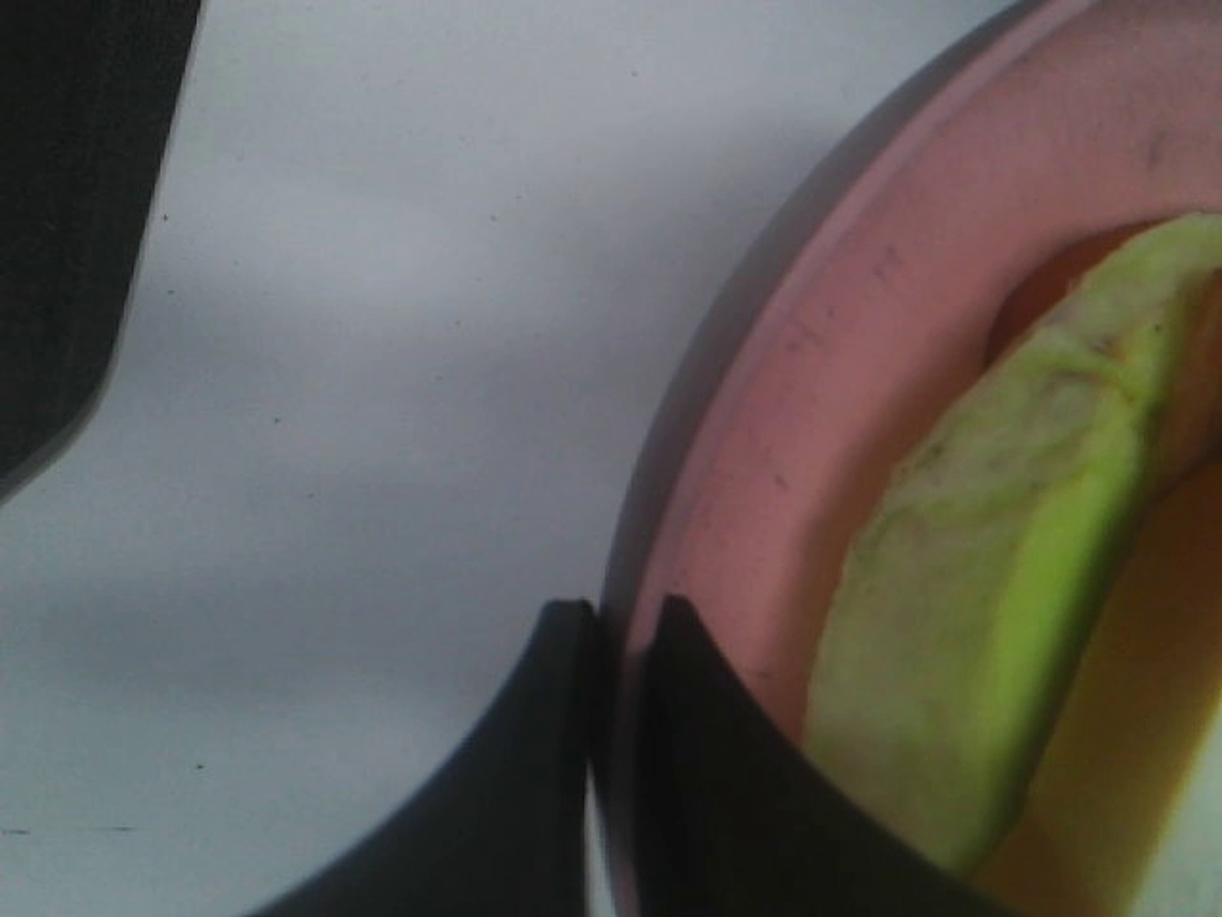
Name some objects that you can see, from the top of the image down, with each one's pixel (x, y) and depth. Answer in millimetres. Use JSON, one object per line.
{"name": "black plastic object", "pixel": [90, 88], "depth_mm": 195}
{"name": "pink bowl", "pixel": [871, 300], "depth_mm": 122}

